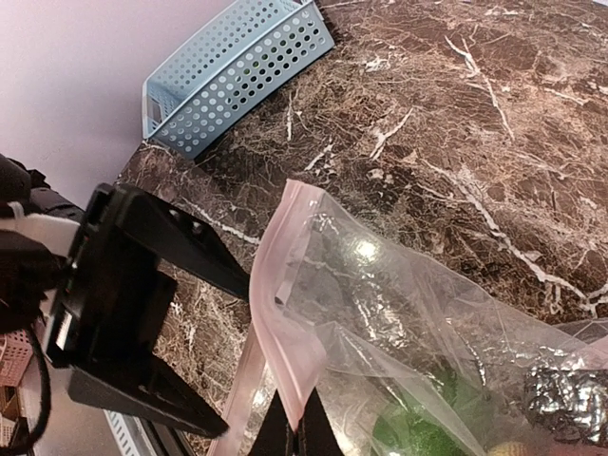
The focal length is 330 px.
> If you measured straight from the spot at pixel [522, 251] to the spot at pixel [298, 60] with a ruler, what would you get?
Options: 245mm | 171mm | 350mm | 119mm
350mm
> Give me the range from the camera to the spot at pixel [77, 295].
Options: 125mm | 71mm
125mm
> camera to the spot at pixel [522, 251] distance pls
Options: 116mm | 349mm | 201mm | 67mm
201mm
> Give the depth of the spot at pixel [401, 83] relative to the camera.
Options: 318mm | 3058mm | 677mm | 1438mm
318mm
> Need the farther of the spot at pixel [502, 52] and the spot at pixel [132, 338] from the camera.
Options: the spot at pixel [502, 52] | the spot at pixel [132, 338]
the spot at pixel [502, 52]
